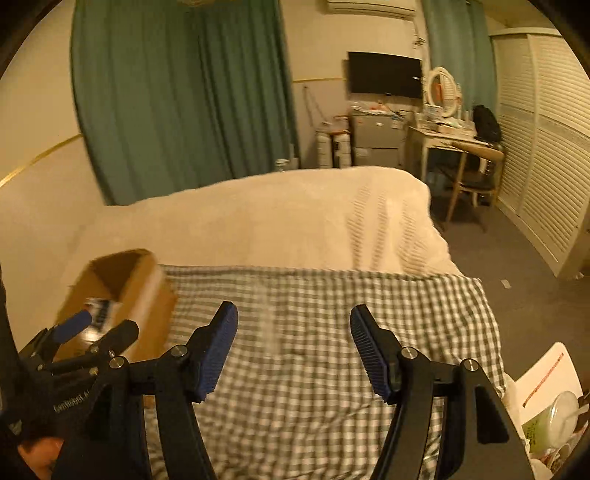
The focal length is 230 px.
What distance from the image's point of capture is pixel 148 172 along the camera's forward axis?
1270mm

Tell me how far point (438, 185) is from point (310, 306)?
205.3cm

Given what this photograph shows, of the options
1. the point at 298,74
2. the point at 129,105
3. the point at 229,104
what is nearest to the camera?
the point at 129,105

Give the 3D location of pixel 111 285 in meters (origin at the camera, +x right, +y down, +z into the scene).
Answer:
(-0.452, 0.096, 0.418)

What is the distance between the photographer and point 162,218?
2.115ft

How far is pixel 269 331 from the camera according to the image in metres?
0.378

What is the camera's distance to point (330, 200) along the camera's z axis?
1.900ft

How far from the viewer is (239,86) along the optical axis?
183.9 centimetres

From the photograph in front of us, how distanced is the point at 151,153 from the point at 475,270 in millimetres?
2387

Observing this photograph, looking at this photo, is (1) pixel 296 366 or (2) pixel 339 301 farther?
(2) pixel 339 301

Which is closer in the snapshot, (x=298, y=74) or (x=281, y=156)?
(x=298, y=74)

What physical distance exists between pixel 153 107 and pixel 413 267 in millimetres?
1829

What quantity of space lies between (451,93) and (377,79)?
77.6cm

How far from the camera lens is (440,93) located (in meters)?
1.467

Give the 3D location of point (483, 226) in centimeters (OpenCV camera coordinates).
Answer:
(166.1, -17.8, 149.2)

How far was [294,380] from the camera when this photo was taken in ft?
0.993

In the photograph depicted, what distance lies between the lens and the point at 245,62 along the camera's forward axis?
5.494 feet

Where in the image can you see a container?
[558,421]
